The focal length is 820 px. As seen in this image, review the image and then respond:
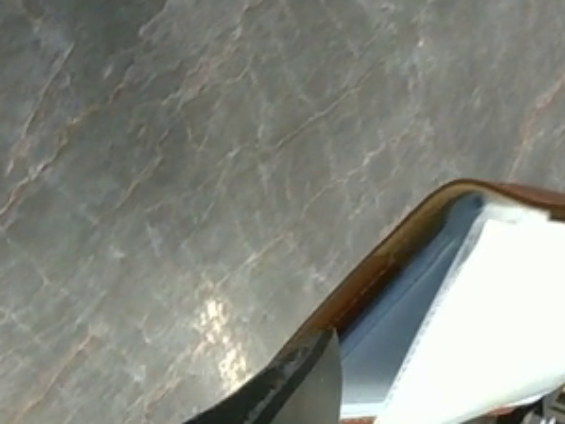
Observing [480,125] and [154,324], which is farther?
[480,125]

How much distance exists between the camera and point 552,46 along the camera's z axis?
44.0 cm

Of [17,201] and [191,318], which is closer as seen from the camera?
[17,201]

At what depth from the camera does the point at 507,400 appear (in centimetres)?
20.3

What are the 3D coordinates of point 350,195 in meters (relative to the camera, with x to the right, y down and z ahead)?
(0.028, -0.006, 0.332)

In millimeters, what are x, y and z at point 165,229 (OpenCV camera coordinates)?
(-34, 6, 266)

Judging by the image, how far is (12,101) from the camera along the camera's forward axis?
0.723 feet

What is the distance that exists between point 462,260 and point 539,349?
0.054 meters

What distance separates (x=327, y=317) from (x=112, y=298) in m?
0.107

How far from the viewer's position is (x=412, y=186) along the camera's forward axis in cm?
36.4

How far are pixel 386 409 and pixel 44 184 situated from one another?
0.366ft

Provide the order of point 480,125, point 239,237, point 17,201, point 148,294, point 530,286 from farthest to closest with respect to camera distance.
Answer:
point 480,125
point 239,237
point 148,294
point 17,201
point 530,286

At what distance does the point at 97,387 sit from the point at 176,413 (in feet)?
0.123

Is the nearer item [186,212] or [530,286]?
[530,286]

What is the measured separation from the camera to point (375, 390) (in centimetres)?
16.9

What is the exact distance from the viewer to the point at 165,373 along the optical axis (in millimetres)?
280

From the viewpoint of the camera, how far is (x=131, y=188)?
0.828 ft

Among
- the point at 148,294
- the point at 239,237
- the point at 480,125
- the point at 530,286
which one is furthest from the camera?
the point at 480,125

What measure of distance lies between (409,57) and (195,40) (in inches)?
4.47

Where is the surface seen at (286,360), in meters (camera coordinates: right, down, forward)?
(0.001, 0.023, 0.128)

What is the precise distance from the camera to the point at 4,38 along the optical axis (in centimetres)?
21.5

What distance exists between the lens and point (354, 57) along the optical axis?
1.025 ft
